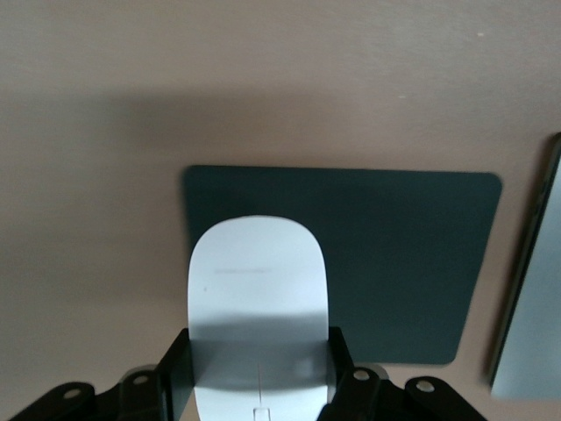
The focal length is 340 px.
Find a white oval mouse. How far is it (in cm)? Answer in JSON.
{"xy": [258, 289], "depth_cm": 14.5}
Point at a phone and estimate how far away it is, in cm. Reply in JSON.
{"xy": [527, 373], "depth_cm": 27.2}
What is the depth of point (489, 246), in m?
0.23
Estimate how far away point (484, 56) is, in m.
0.18
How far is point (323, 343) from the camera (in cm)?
14.5
